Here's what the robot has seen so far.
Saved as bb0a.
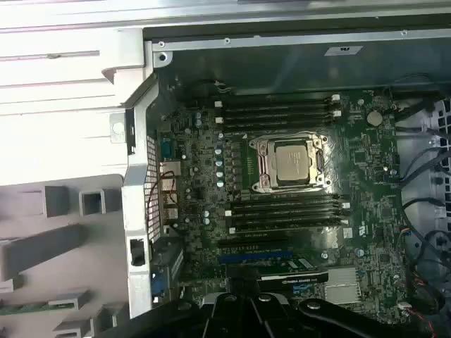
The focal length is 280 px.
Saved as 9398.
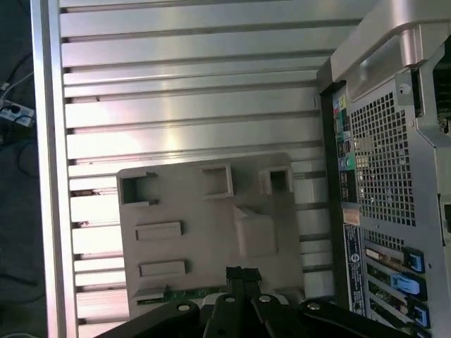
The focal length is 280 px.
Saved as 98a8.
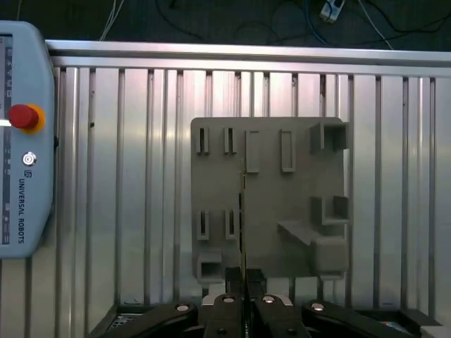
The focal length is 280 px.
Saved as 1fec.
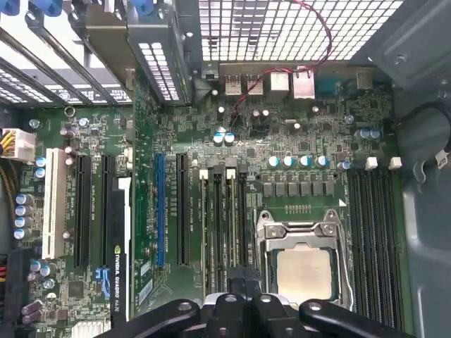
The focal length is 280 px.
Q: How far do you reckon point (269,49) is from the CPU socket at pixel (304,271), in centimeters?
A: About 17.0 centimeters.
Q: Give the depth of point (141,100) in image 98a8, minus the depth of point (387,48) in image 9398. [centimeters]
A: 15.0 centimeters.
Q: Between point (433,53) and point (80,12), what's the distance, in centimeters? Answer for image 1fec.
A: About 19.3 centimeters.
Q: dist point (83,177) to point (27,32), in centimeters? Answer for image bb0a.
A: About 21.4 centimeters.
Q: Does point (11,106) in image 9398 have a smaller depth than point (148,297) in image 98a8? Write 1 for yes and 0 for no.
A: 0
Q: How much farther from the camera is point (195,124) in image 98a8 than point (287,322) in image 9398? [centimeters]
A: 27.8 centimeters.
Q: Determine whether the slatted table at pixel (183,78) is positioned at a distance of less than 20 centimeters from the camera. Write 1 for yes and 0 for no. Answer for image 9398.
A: 0
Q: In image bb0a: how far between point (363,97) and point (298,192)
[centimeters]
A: About 15.3 centimeters.
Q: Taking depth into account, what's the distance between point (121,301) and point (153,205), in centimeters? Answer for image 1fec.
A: About 7.0 centimeters.
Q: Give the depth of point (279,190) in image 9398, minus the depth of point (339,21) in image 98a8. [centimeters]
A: -86.4 centimeters.
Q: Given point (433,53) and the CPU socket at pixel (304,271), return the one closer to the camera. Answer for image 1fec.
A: Point (433,53).
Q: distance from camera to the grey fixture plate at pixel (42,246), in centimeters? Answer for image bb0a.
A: About 28.4 centimeters.
